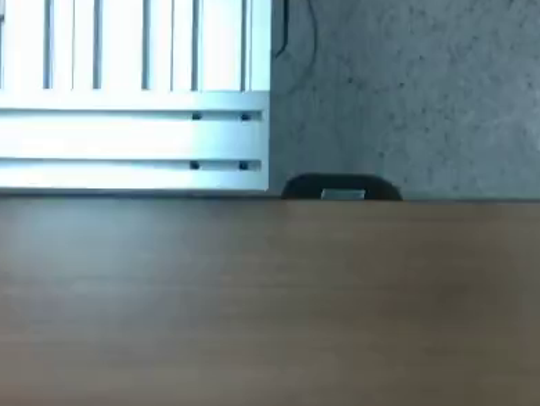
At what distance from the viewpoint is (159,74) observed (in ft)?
1.650

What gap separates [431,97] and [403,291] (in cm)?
72.7

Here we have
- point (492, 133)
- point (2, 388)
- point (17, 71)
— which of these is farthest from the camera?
point (492, 133)

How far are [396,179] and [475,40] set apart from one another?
0.229m

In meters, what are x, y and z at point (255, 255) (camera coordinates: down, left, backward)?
(0.035, 0.010, -0.561)

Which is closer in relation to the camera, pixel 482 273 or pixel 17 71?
pixel 17 71

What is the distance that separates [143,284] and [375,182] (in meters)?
0.368

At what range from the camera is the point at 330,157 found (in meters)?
1.237

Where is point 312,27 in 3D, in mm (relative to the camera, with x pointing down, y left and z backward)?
(-256, -61, -1241)

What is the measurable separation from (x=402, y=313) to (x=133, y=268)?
18.0 centimetres

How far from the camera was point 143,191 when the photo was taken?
1.688 ft

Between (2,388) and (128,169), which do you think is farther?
(2,388)

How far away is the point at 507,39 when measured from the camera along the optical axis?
1.251 metres

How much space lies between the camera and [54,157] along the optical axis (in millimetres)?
494

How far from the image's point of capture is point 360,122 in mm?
1239

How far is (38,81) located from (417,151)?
822 mm

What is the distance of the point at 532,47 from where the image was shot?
125.3 centimetres

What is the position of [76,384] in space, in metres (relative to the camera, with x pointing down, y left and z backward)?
(0.120, 0.128, -0.554)

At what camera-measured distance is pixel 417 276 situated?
56.4 centimetres

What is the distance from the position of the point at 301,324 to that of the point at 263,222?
2.84 inches

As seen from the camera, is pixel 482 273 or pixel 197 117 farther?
pixel 482 273

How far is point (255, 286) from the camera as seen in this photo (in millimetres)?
560

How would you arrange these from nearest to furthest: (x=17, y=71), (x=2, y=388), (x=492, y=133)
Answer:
(x=17, y=71), (x=2, y=388), (x=492, y=133)
